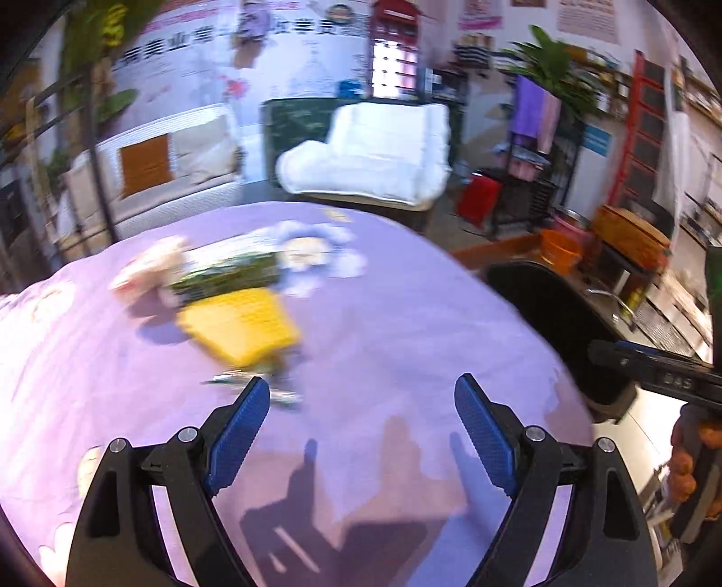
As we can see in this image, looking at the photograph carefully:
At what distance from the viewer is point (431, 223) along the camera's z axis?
1561 millimetres

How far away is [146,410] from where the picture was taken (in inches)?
6.22

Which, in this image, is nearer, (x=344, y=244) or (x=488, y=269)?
(x=344, y=244)

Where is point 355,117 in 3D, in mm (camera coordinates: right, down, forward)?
(-45, -1243, 1546)

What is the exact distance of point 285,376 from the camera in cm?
19.8

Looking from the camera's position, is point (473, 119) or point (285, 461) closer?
point (285, 461)

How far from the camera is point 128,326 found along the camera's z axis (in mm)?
217

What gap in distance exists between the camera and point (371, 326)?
0.241 metres

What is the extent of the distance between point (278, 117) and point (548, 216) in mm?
2126

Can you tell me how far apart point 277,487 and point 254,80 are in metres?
2.596

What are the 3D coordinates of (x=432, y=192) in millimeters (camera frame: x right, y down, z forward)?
(283, -448, 1026)

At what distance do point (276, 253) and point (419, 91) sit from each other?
2777mm

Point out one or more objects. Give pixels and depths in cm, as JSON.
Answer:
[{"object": "green wrapper", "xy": [225, 270], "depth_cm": 23.7}, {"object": "white lounge chair", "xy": [374, 153], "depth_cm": 153.3}, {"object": "yellow packet", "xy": [238, 325], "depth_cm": 19.8}, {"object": "red bag", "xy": [478, 198], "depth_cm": 150.3}, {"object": "small scrap", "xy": [284, 397], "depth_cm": 18.5}, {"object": "black bin", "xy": [541, 307], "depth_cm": 42.8}]

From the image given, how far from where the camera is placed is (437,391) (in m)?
0.185

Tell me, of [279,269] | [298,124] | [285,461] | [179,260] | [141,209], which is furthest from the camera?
[298,124]

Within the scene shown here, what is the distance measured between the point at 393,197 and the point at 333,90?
1790 mm

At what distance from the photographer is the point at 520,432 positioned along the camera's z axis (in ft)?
0.231

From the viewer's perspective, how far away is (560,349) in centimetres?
39.7
